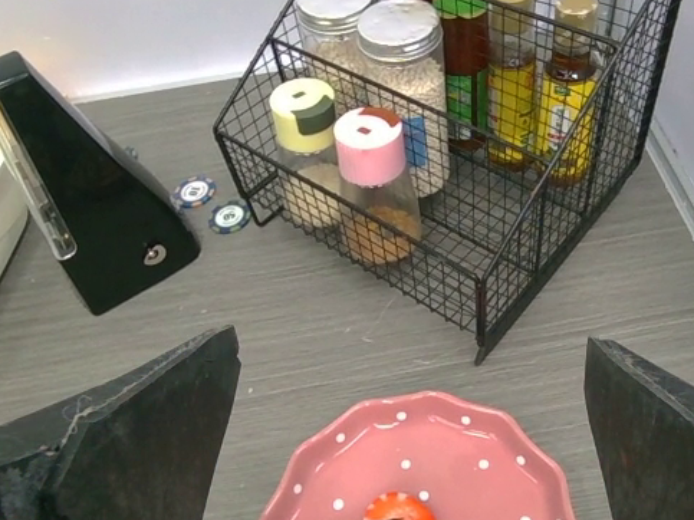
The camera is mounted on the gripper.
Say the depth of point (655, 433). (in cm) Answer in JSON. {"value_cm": 9.7}
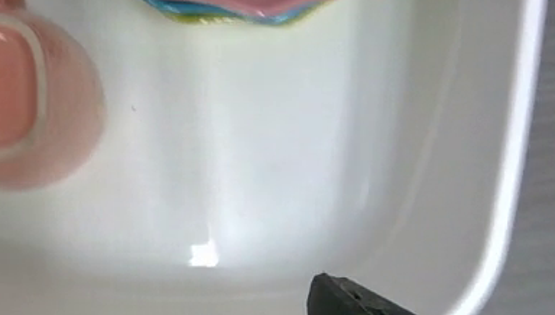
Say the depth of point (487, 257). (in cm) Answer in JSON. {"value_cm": 26.7}
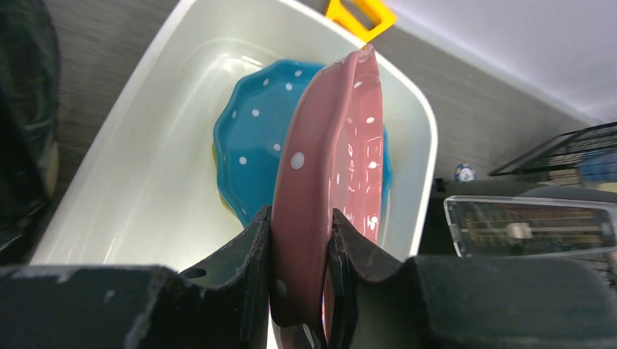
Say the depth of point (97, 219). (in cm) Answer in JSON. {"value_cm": 23.7}
